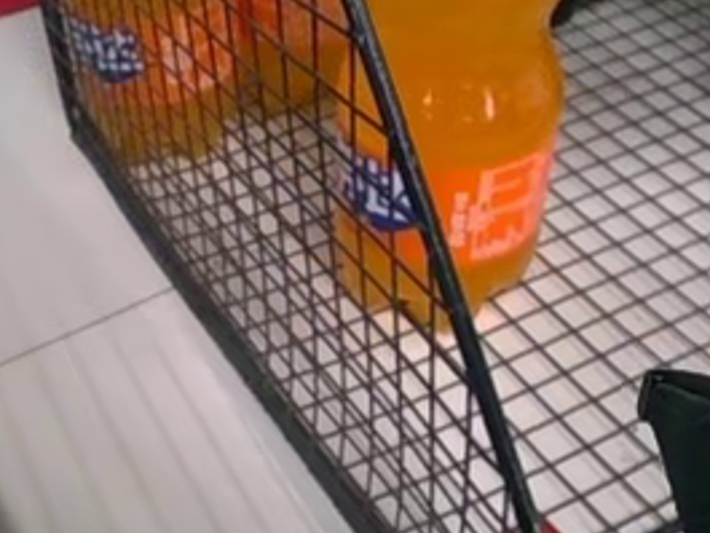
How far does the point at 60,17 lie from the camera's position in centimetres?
37.3

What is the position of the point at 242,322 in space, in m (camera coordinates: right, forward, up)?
(-0.035, 0.328, -0.018)

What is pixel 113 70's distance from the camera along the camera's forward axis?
35.5cm

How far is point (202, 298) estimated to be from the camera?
33.3 cm

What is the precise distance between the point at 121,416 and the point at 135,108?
0.387ft

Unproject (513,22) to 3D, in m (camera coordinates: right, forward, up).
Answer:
(0.037, 0.262, 0.058)

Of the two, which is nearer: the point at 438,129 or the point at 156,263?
the point at 438,129

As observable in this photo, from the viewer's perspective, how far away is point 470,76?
0.270 metres

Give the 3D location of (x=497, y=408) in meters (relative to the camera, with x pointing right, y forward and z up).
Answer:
(0.023, 0.184, -0.024)

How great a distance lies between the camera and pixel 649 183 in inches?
14.84

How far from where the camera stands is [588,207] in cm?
36.8

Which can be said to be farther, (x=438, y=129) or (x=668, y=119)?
(x=668, y=119)

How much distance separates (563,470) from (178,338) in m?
0.119

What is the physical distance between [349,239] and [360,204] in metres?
0.017

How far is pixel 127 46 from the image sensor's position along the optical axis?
1.141 feet

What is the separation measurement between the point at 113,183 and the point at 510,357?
6.08 inches

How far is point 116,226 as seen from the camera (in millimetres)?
363

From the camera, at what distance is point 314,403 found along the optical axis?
11.82 inches

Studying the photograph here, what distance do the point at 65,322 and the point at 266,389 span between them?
7.2 centimetres

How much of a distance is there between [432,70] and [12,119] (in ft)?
0.692
